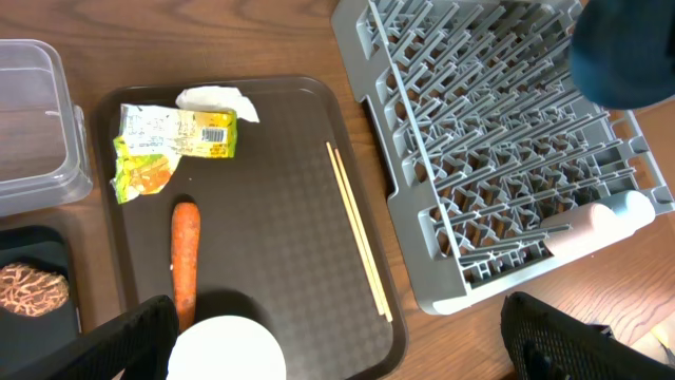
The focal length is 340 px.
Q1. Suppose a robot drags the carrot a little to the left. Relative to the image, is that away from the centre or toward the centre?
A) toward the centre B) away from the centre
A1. B

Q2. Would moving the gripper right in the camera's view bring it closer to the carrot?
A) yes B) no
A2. B

